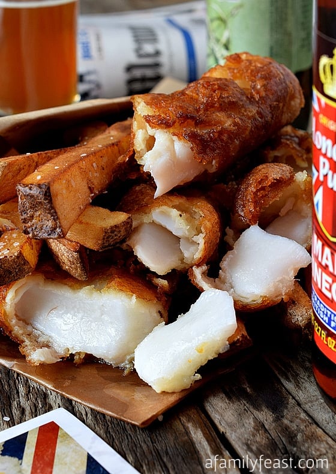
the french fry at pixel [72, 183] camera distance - 39.4 centimetres
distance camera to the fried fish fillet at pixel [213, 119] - 42.5 centimetres
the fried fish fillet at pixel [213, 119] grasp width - 3.8 centimetres
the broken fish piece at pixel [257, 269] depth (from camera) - 40.8 centimetres
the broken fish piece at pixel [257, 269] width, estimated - 3.2 centimetres
